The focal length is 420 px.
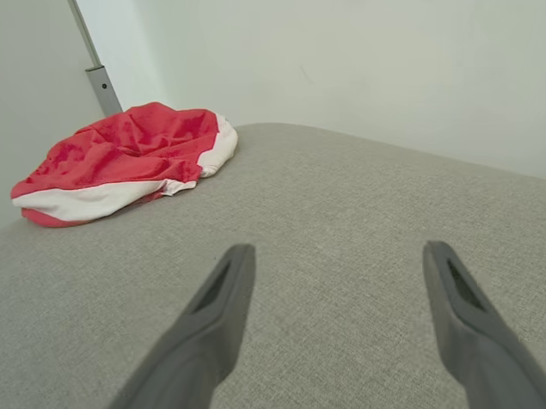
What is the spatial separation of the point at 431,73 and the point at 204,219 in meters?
0.396

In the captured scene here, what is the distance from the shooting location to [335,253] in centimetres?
28.4

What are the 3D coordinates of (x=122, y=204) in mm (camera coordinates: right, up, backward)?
(-134, -1, -415)

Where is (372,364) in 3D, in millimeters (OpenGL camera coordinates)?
(49, -79, -198)

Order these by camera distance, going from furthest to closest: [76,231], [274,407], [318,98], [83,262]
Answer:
[318,98], [76,231], [83,262], [274,407]

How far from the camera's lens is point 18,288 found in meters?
0.358

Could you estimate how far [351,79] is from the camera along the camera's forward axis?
0.692 meters

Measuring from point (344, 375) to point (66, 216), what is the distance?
32.2cm

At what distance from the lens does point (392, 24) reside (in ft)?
1.942

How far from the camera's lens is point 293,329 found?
0.764 feet

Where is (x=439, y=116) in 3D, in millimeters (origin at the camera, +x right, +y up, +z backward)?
(240, 130, -587)

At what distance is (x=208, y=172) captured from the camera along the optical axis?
0.446m

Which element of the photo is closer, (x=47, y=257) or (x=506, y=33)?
(x=47, y=257)

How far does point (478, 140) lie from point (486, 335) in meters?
0.552

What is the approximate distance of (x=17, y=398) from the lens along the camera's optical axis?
0.845 ft

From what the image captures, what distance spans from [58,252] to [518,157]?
1.739ft

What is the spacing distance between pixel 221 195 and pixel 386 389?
0.846 feet

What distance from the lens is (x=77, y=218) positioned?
1.371 ft

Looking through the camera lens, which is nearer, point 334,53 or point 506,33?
point 506,33

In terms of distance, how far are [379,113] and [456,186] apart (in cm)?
35.9

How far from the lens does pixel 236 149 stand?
518mm

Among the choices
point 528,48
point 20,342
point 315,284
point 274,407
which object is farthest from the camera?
point 528,48
